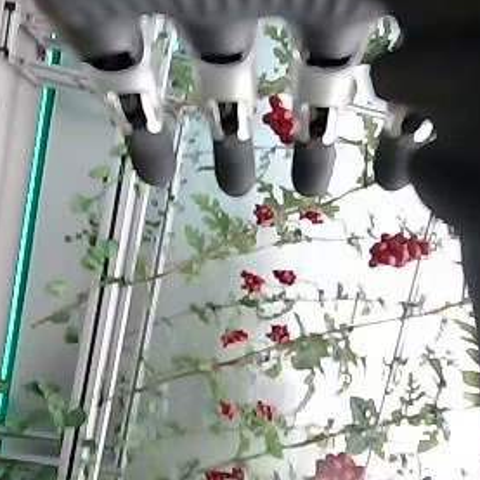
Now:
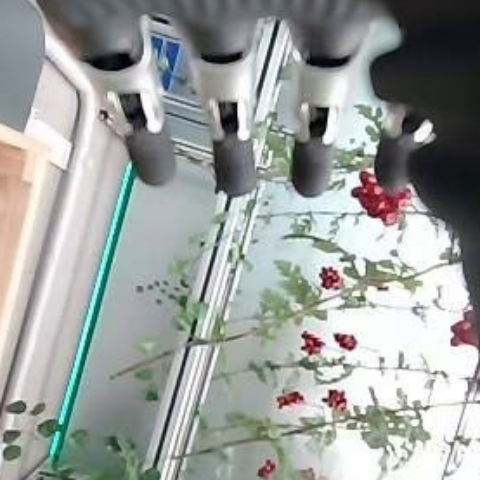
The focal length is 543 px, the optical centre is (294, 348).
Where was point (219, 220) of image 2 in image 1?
[119, 152]
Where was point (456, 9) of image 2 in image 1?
on the gripper
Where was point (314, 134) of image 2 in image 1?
on the gripper
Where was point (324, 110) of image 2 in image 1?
on the gripper
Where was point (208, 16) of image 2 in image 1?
on the gripper
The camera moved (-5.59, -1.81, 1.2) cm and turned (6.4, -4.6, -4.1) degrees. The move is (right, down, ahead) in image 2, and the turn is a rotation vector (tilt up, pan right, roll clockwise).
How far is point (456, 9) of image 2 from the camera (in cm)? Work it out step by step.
Match in image 1: it moves with the camera, so can't triangulate
Estimated depth: about 5.8 cm
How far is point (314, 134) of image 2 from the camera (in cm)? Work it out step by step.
Match in image 1: it moves with the camera, so can't triangulate
Estimated depth: about 16.9 cm
